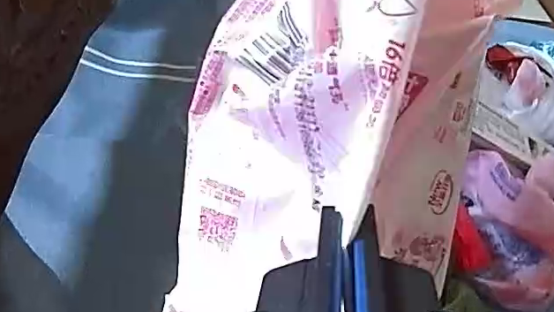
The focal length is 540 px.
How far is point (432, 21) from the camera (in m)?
0.12
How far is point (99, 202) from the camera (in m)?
0.27
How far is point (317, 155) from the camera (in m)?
0.11
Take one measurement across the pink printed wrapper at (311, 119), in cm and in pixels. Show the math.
Physical size ≈ 7.1 cm
Edges: (195, 86), (463, 164)
Size in the image = sqrt((463 - 195)^2 + (164 - 86)^2) = 279 px
